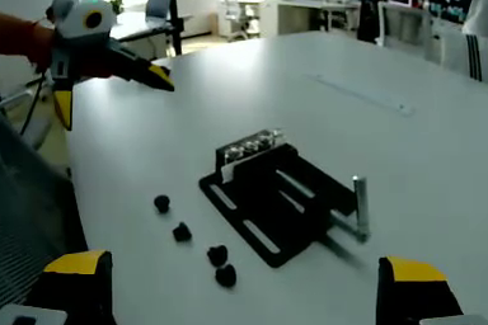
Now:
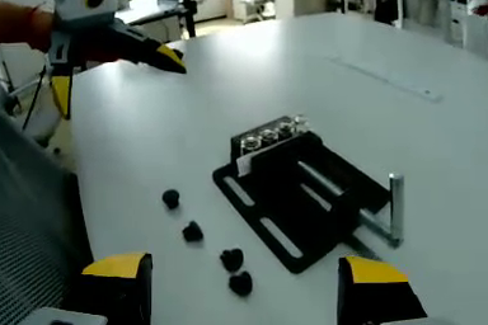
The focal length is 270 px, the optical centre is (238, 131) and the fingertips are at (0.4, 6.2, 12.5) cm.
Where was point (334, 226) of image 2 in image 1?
[309, 226]
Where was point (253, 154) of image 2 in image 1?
[236, 163]
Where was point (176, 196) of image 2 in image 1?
[166, 201]
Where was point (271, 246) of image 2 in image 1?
[252, 244]
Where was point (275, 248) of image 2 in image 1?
[256, 245]
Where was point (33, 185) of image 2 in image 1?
[30, 188]
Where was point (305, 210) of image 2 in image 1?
[282, 212]
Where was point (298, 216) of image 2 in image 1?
[275, 218]
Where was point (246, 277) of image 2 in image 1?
[230, 270]
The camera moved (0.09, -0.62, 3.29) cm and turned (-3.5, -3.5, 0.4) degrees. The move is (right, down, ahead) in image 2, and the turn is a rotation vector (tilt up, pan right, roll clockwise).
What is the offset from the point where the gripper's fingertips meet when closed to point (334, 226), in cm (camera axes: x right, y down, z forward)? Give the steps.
Same point in image 1: (309, 226)
Lens distortion: too large to triangulate
Depth ≈ 22.4 cm
Right of the camera ≈ 8.8 cm
Down from the camera ≈ 8.6 cm
From the fingertips = (right, down, depth) - fingertips = (8.8, 8.6, 22.4) - (0.4, 6.2, 12.5) = (8.4, 2.4, 9.9) cm
Would closing now pinch that exact spot? no
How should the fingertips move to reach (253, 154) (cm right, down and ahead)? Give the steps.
Same point in image 1: (236, 163)
Lens distortion: small
Without the rotation = (236, 163) rotated by (3.5, 3.5, -0.4) degrees = (253, 146)
Disparity in y = 146 - 154 = -8 px, too small to triangulate
Depth ≈ 26.3 cm
Right of the camera = (x - centre x) × depth / focal length = (253 - 238) × 26.3 / 270 = 1.5 cm
Down from the camera = (y - centre y) × depth / focal length = (154 - 131) × 26.3 / 270 = 2.2 cm
From the fingertips = (right, down, depth) - fingertips = (1.5, 2.2, 26.3) - (0.4, 6.2, 12.5) = (1.1, -4.0, 13.8) cm
Would closing now pinch that exact spot? no
